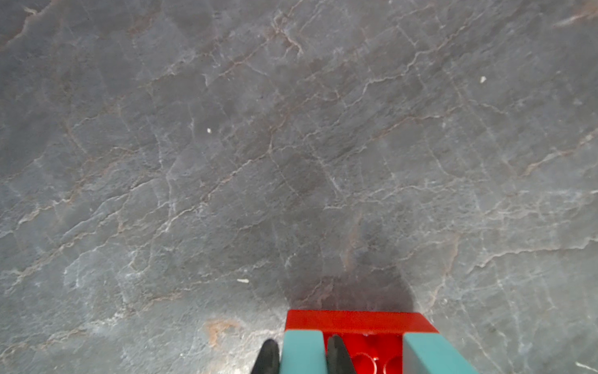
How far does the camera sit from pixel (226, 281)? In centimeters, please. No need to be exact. 14 cm.
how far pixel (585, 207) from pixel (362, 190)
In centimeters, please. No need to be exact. 11 cm.
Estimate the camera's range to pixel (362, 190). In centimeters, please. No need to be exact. 13 cm.
